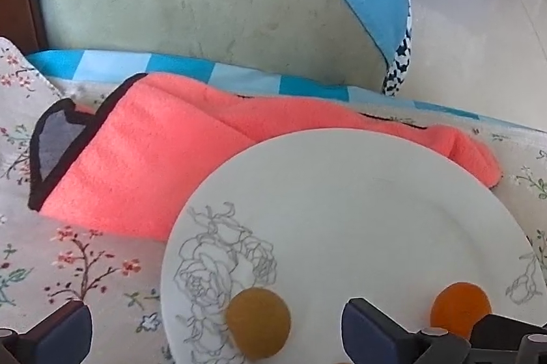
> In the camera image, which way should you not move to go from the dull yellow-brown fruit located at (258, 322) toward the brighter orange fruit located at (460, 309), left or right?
Left.
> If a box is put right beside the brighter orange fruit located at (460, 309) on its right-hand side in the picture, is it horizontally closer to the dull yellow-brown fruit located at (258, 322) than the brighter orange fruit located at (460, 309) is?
No.
